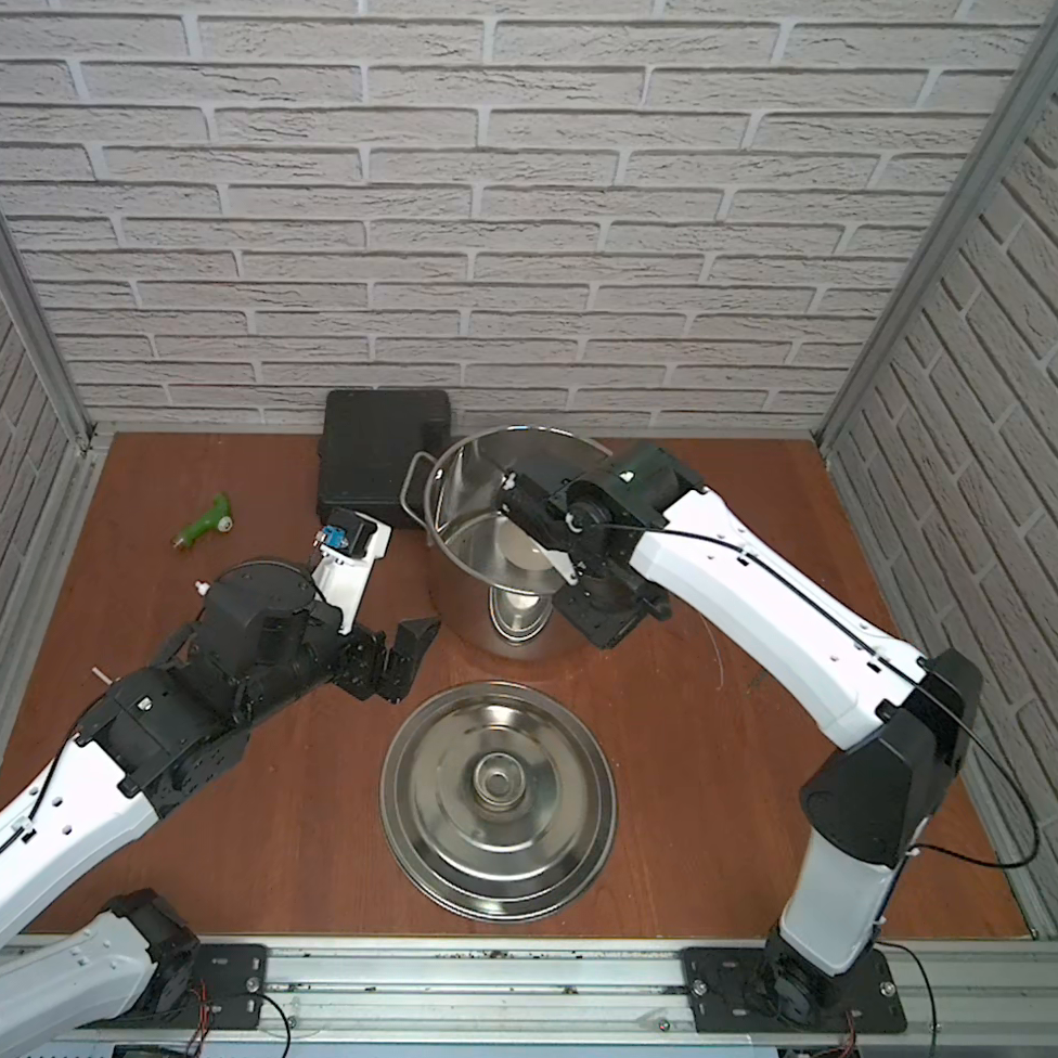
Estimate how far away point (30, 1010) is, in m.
0.530
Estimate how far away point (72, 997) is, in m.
0.563
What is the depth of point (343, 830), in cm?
85.4
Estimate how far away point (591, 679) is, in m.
0.973
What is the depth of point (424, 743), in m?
0.909
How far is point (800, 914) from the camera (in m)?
0.634
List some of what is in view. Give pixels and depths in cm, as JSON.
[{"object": "black plastic tool case", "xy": [370, 437], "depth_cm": 116.0}, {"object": "green plastic tap fitting", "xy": [217, 516], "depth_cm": 109.7}, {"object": "aluminium front rail", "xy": [465, 994], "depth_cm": 79.0}]
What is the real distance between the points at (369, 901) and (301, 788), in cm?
14.1
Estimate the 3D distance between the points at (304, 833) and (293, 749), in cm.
9.6
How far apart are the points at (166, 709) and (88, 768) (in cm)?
5.5
